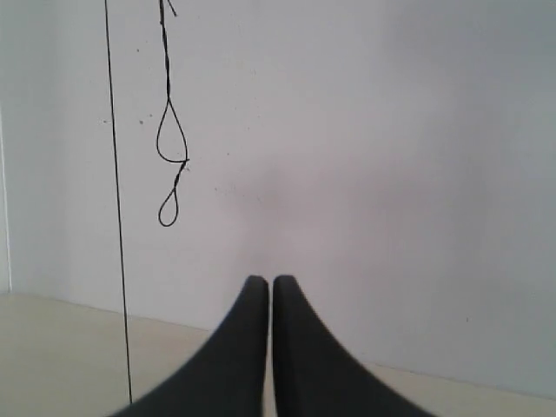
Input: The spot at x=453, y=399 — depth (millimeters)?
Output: Maybe 607 millimeters.
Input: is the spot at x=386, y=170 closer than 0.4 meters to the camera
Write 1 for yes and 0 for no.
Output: 0
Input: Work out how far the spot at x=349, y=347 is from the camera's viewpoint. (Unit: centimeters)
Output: The spot at x=349, y=347 sits about 71.4 centimeters away.
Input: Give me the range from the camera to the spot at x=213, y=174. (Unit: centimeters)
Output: The depth is 75.7 centimeters.
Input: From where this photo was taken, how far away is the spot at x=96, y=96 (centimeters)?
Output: Roughly 82.1 centimeters.
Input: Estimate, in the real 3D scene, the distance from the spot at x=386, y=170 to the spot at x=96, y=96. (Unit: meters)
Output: That's roughly 0.557 meters.
